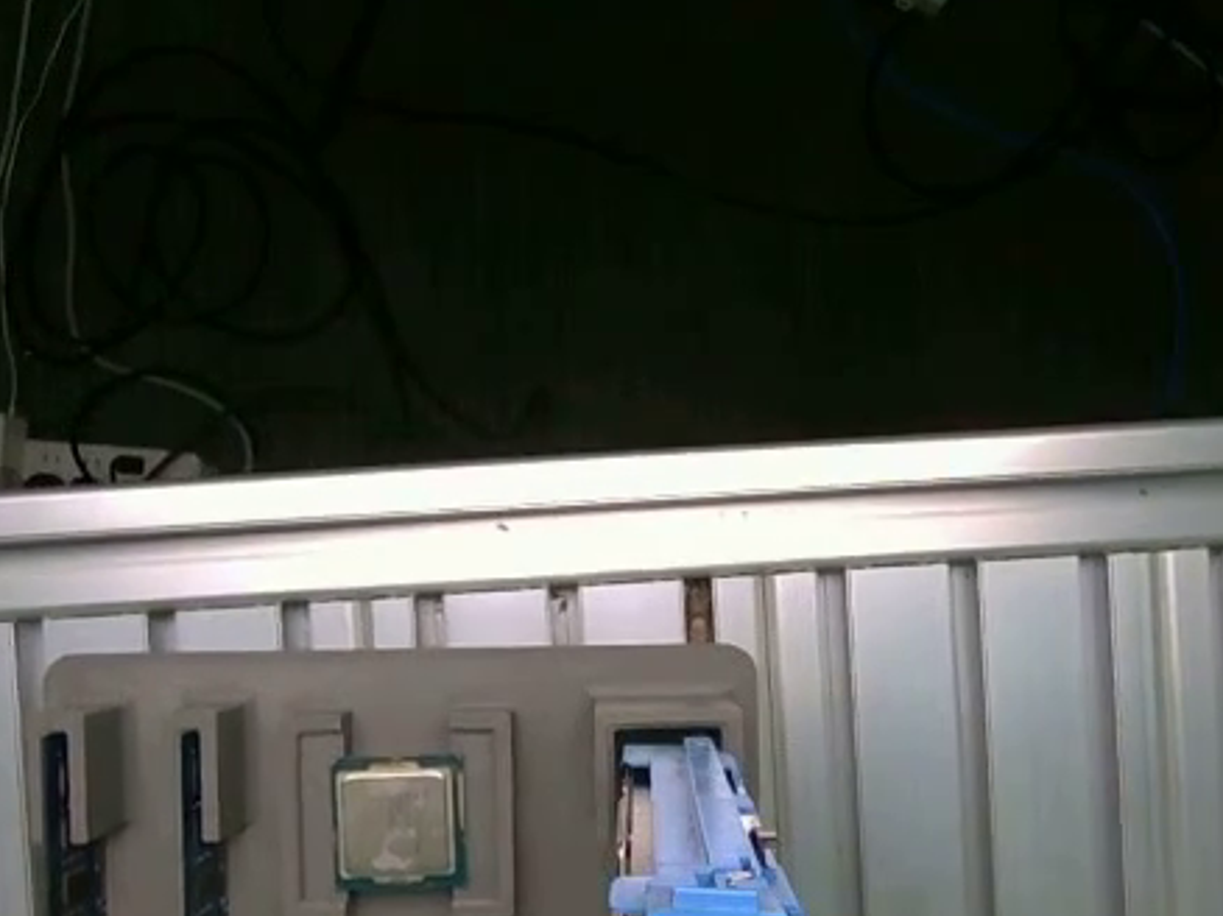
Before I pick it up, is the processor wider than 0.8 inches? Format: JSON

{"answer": true}

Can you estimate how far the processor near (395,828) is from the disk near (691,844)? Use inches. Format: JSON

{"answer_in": 6.4}

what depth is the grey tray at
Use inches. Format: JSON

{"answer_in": 12.6}

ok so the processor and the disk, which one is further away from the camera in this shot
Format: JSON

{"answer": "processor"}

